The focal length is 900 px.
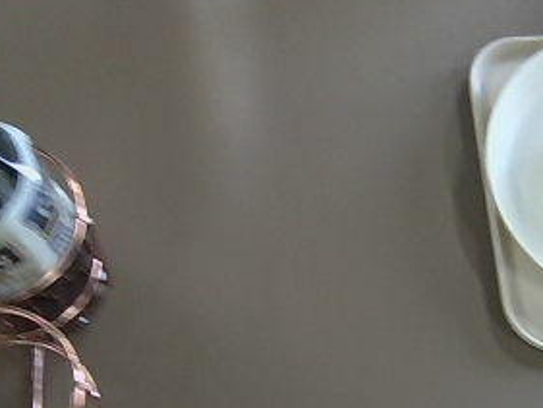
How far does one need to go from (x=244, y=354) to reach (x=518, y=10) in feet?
1.027

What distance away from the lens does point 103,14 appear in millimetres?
624

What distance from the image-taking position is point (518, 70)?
58.9cm

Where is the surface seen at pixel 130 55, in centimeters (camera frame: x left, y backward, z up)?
(9.3, -61.2, 9.7)

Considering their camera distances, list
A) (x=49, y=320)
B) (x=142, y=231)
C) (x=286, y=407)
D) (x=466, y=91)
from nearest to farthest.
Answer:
(x=49, y=320)
(x=286, y=407)
(x=142, y=231)
(x=466, y=91)

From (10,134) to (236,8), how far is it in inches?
11.40

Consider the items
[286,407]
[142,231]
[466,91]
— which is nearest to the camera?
[286,407]

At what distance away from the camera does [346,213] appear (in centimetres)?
57.1

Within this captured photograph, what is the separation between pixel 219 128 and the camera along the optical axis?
592 millimetres

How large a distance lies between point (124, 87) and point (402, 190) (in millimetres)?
193

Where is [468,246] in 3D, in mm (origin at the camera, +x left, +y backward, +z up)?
(-124, -565, -27)

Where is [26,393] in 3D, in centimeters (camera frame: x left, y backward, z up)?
(14.1, -51.2, -10.9)

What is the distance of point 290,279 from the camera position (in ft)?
1.805

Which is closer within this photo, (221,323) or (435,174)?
(221,323)

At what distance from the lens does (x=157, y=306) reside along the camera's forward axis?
0.539 metres

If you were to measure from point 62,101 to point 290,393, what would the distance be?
0.241 metres

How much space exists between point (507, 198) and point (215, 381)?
0.707ft

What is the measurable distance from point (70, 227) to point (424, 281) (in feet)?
0.764

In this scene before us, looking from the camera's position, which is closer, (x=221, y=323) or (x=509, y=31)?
(x=221, y=323)

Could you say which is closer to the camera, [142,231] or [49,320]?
[49,320]

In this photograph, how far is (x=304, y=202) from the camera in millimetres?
573

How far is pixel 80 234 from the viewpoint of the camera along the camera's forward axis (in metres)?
0.435

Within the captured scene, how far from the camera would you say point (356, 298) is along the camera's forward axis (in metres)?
0.547
